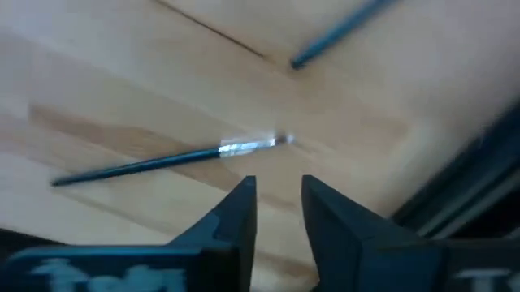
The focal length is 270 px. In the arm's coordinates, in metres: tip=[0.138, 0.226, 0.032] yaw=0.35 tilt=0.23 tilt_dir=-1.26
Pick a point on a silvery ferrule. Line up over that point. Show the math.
Silvery ferrule: at (247, 146)
Where the gripper would land: (278, 129)
Gap right in the image ≈ -0.018 m
Gap up in the image ≈ -0.012 m
Image right, in the arm's axes = (cos(yaw), sin(yaw)) = (cos(0.35), sin(0.35)) = (0.939, 0.343)
Image up, in the arm's axes = (-sin(yaw), cos(yaw)) = (-0.343, 0.939)
Move = gap right · image right + gap up · image up = -0.018 · (0.939, 0.343) + (-0.012) · (-0.343, 0.939) = (-0.013, -0.017) m
Goal = tip + move = (0.138, 0.226) + (-0.013, -0.017) = (0.125, 0.209) m
Distance to move = √((-0.013)² + (-0.017)²) = 0.021 m
Already lined up (within 0.02 m)? 0.021 ≥ 0.02, so no
